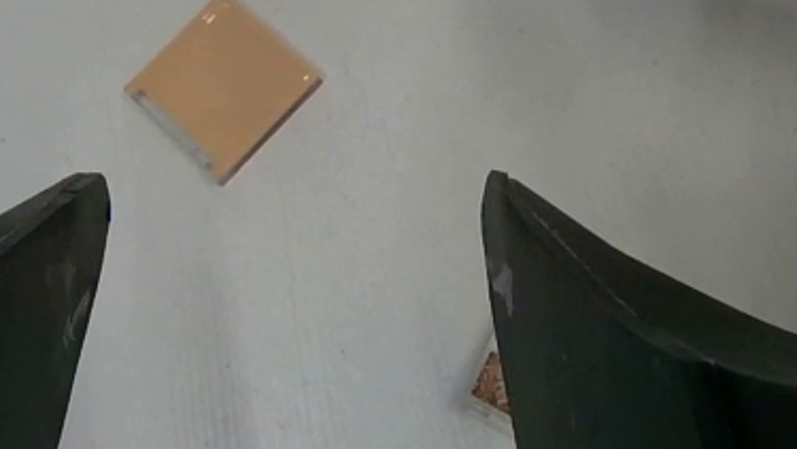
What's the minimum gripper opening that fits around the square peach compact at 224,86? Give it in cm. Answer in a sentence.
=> The square peach compact at 224,86 is roughly 6.8 centimetres across.
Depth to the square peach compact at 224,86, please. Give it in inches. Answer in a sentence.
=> Seen from the camera, the square peach compact at 224,86 lies at a depth of 15.3 inches.
